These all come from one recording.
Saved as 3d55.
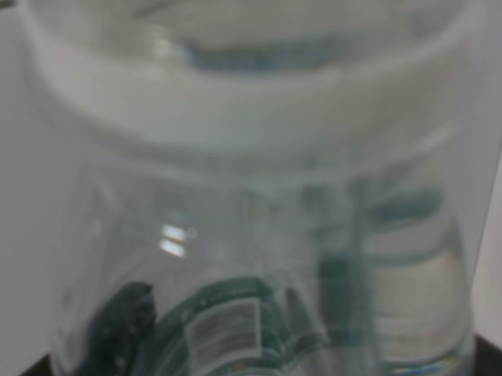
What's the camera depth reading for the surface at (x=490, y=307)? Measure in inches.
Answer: The depth of the surface at (x=490, y=307) is 14.9 inches.
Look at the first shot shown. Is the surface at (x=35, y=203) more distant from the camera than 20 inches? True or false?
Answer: false
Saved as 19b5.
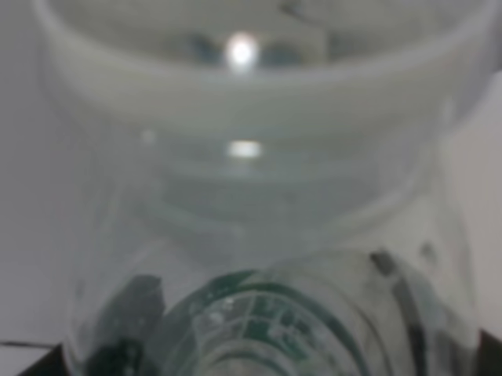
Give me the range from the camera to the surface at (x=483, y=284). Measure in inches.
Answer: Seen from the camera, the surface at (x=483, y=284) lies at a depth of 10.5 inches.
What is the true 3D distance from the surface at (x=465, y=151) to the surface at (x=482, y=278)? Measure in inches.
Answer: Going straight from the surface at (x=465, y=151) to the surface at (x=482, y=278) covers 3.1 inches.
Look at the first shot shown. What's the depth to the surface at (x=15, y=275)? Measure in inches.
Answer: The camera depth at the surface at (x=15, y=275) is 10.3 inches.
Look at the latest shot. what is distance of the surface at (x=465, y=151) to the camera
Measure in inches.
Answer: The camera is separated from the surface at (x=465, y=151) by 11.8 inches.
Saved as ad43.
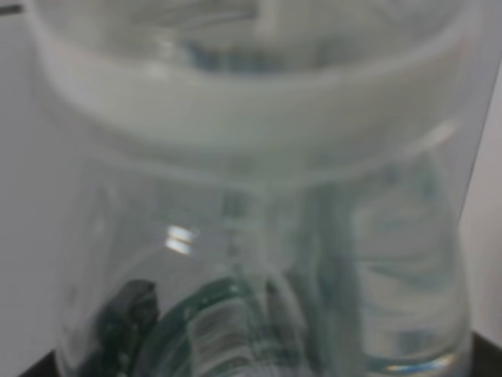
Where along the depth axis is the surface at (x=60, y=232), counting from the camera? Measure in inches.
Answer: The depth of the surface at (x=60, y=232) is 10.4 inches.
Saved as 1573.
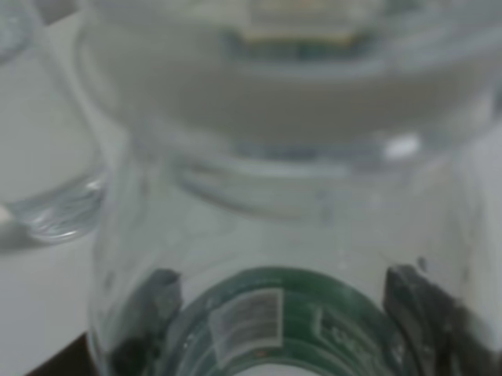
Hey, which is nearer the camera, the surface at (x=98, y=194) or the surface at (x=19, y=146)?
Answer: Of the surface at (x=98, y=194) and the surface at (x=19, y=146), nearest the camera position is the surface at (x=19, y=146).
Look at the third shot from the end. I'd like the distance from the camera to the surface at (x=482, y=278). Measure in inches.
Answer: The distance from the camera to the surface at (x=482, y=278) comes out to 10.5 inches.
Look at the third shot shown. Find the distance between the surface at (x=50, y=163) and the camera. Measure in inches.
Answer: By my estimate, the surface at (x=50, y=163) is 10.1 inches from the camera.
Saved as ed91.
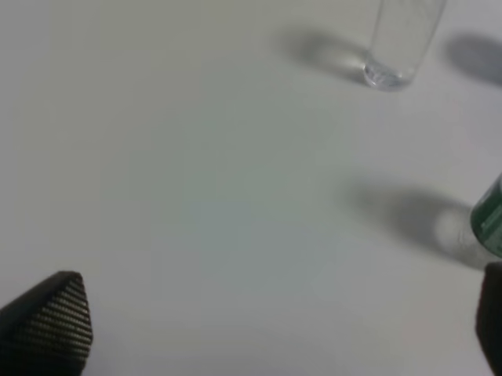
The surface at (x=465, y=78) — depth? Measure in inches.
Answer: The range from the camera to the surface at (x=465, y=78) is 20.2 inches.
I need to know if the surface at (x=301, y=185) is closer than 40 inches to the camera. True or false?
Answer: true
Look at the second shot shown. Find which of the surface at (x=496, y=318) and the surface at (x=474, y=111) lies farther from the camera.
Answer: When the surface at (x=496, y=318) and the surface at (x=474, y=111) are compared by camera distance, the farther is the surface at (x=474, y=111).
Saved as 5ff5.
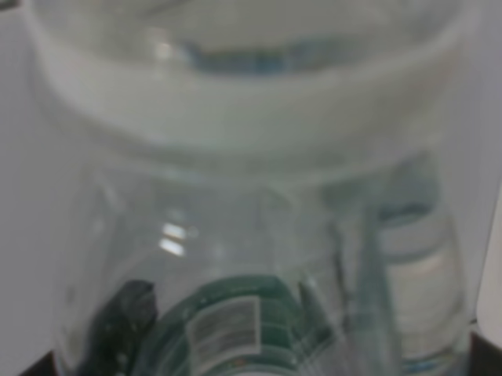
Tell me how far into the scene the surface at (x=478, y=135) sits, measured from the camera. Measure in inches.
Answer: In this image, the depth of the surface at (x=478, y=135) is roughly 13.2 inches.
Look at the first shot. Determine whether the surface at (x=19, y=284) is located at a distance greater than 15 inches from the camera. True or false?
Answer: false
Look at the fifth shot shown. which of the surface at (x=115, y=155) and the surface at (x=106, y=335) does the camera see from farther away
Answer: As for the surface at (x=115, y=155) and the surface at (x=106, y=335), the farther away is the surface at (x=115, y=155).
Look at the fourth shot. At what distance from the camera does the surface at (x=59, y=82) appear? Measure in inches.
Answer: Relative to the camera, the surface at (x=59, y=82) sits at a depth of 7.7 inches.
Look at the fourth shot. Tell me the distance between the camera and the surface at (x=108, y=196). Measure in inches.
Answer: The photo places the surface at (x=108, y=196) at a depth of 9.5 inches.
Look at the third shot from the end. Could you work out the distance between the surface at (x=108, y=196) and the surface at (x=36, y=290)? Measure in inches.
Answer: The direct distance between the surface at (x=108, y=196) and the surface at (x=36, y=290) works out to 2.2 inches.
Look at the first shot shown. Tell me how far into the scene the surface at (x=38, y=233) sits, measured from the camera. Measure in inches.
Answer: The depth of the surface at (x=38, y=233) is 10.2 inches.
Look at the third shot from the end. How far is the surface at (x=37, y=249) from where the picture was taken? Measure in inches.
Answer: The camera is separated from the surface at (x=37, y=249) by 8.7 inches.
